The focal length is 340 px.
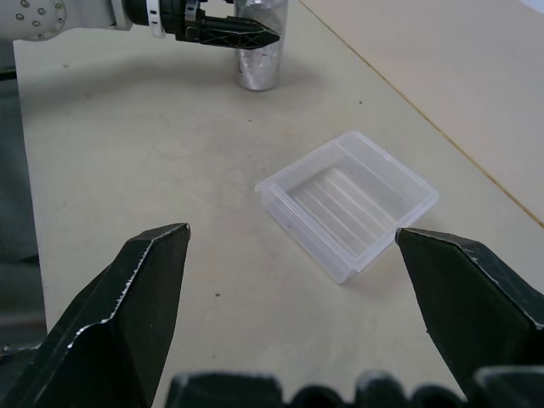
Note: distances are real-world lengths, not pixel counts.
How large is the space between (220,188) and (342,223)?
10.4 cm

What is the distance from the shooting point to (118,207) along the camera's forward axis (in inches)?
10.17

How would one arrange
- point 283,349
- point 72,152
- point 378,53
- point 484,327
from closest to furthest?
1. point 484,327
2. point 283,349
3. point 72,152
4. point 378,53

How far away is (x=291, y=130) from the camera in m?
0.33

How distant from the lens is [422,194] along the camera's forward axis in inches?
10.28

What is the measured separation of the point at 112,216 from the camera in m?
0.25

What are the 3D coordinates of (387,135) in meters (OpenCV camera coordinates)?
(0.123, -0.071, 0.338)

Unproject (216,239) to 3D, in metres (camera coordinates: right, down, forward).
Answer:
(-0.037, 0.025, 0.250)

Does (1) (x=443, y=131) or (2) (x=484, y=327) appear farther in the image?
(1) (x=443, y=131)

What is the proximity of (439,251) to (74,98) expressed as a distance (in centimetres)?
35.7

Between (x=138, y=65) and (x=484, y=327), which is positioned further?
(x=138, y=65)

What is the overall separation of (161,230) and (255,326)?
14.3cm

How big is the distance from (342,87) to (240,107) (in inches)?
4.96

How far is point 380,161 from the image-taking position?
0.28m

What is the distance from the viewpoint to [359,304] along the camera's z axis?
23.0 cm

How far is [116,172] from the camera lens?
0.28 metres

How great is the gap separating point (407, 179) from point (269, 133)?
0.436ft

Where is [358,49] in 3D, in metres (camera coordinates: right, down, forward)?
(0.120, -0.203, 0.432)

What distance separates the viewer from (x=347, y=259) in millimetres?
217

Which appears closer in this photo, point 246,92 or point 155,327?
point 155,327

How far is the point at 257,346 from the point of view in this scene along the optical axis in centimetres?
20.7

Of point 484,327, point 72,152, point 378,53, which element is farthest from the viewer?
point 378,53
